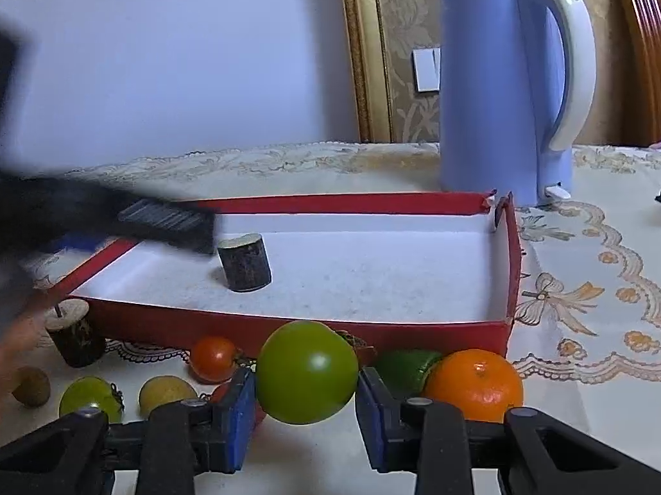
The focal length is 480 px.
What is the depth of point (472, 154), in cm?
43.8
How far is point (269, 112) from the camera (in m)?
1.064
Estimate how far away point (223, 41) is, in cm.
100.4
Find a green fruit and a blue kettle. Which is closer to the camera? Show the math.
Green fruit: pixel (309, 369), depth ≈ 13.1 cm
Blue kettle: pixel (519, 44), depth ≈ 37.4 cm
Compare the depths: 13.1 < 37.4
Closer to the camera: green fruit
